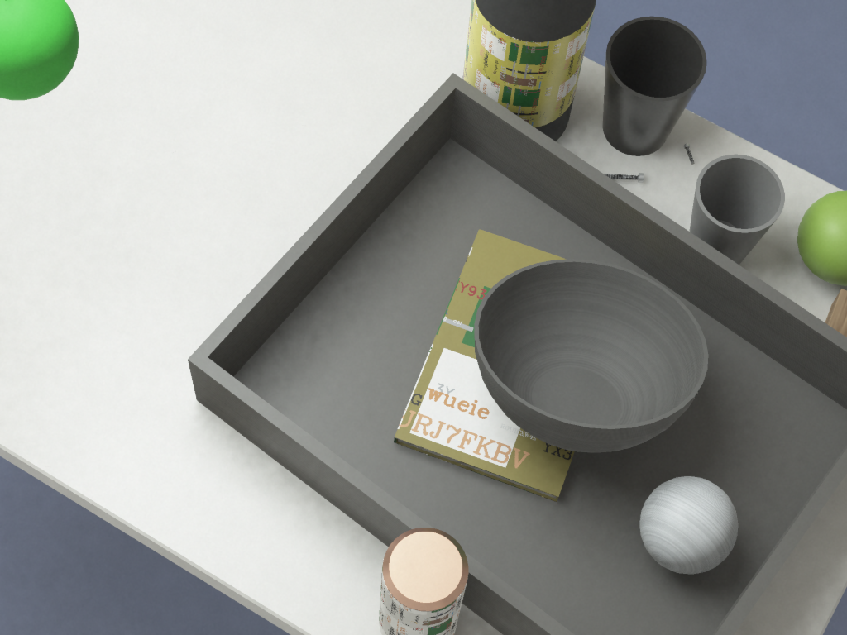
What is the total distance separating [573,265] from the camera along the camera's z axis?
46.47 inches

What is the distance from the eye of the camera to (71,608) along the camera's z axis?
1.753 meters

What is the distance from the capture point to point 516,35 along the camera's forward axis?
3.749 feet

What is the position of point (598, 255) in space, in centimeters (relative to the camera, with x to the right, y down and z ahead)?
(13.3, -4.7, 124.8)

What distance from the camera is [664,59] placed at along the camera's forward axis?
4.135 ft

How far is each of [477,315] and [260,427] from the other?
169mm

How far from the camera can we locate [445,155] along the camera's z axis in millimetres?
1280

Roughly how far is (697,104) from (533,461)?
100.2 centimetres

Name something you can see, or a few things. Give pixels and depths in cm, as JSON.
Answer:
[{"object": "cup", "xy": [735, 204], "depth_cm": 124.4}, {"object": "ball", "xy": [688, 525], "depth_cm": 109.3}]

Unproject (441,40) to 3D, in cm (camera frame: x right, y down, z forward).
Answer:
(1.4, -22.5, 132.9)

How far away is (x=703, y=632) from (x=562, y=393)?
193 mm

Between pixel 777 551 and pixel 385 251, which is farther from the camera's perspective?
pixel 385 251

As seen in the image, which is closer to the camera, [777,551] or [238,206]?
[777,551]

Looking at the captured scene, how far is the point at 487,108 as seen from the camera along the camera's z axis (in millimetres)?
1215

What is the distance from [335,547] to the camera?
3.759ft

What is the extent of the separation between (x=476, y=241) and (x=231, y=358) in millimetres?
209

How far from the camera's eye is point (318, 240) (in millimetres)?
1168

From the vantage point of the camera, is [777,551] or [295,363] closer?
[777,551]
